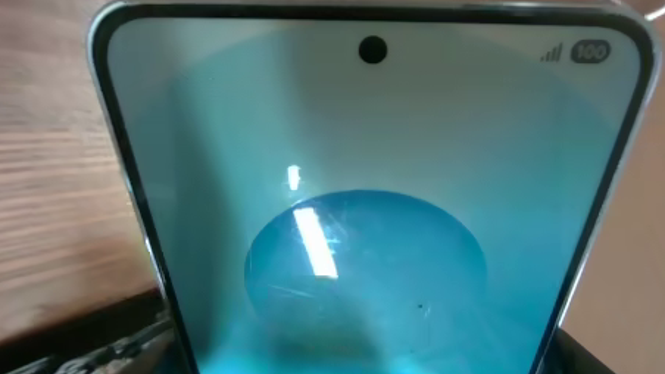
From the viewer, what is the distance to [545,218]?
0.07 m

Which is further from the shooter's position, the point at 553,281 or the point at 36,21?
the point at 36,21

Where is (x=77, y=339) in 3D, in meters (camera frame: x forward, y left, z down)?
(0.348, 0.180, 0.108)

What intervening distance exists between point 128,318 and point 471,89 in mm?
381

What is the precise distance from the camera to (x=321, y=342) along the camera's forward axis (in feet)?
0.28

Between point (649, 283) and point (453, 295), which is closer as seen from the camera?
point (453, 295)

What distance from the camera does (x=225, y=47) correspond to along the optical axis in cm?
6.1

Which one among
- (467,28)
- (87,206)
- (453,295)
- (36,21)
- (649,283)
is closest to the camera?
(467,28)

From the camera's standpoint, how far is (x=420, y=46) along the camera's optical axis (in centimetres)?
6.0

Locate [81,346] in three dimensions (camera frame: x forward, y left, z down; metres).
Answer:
(0.347, 0.177, 0.113)

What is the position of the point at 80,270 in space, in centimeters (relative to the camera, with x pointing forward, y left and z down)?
(28.1, 14.4, 4.8)

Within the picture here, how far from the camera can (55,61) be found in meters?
0.14

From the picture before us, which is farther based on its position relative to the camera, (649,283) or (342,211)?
(649,283)

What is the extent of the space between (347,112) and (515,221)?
0.101ft

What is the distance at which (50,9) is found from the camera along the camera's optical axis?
122mm

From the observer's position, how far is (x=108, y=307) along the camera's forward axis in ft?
1.22

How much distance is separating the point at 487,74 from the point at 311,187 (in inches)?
1.16

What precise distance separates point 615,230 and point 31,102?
740 millimetres

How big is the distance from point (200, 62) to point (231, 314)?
1.75 inches

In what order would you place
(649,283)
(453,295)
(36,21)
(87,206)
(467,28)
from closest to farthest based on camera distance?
(467,28), (453,295), (36,21), (87,206), (649,283)

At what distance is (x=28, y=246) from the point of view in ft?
0.73

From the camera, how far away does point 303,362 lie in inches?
3.54
